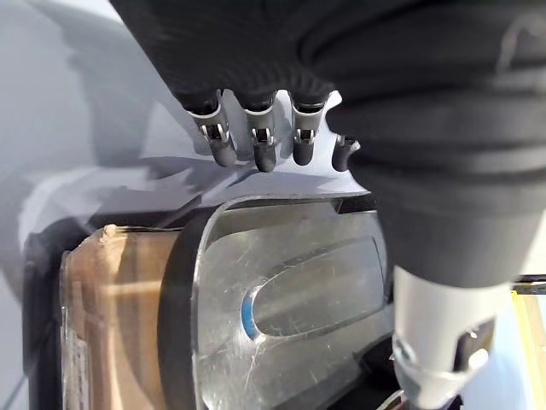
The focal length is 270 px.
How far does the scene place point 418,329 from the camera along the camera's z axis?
0.221ft

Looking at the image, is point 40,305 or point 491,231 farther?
point 40,305

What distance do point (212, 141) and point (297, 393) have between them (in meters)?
0.153

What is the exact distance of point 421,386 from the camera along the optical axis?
0.247 feet

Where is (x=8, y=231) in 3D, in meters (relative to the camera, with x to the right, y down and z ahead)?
(-0.118, 0.005, 0.115)

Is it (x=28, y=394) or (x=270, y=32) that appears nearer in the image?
(x=270, y=32)

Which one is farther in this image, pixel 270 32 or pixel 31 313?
pixel 31 313

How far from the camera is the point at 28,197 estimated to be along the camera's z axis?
11.8 centimetres

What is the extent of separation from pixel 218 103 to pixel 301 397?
6.66 inches

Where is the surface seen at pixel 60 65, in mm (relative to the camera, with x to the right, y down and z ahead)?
(-100, -71, 121)

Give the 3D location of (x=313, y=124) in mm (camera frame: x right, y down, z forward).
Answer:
(19, -54, 150)

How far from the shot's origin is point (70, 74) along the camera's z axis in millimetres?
123

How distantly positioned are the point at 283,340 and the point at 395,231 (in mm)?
124

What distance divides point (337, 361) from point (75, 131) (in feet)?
0.678

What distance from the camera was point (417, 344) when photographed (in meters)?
0.070

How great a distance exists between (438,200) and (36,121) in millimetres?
158

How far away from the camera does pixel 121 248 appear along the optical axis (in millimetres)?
113

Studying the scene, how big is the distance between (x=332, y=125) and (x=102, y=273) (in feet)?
0.346

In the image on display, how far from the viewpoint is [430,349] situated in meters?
0.068

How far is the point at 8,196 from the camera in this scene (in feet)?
0.374

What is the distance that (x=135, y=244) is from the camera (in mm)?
117
